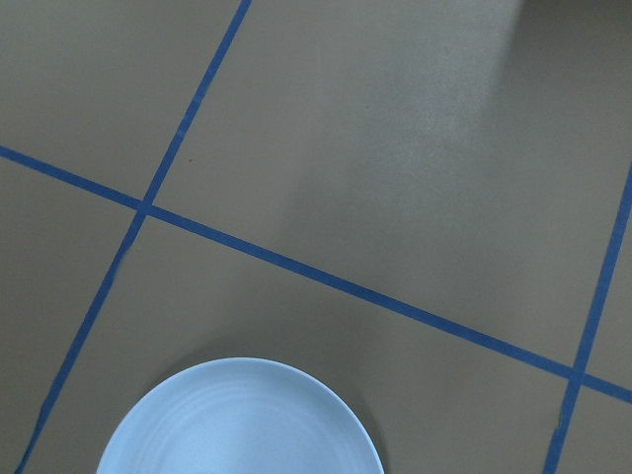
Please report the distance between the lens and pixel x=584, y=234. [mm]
401 mm
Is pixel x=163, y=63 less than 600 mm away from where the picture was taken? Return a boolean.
true
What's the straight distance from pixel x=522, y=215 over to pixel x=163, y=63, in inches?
14.6 in
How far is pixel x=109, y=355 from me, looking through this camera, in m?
0.399 m
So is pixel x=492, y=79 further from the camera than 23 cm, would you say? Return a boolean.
true
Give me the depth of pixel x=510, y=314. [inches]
15.4 in
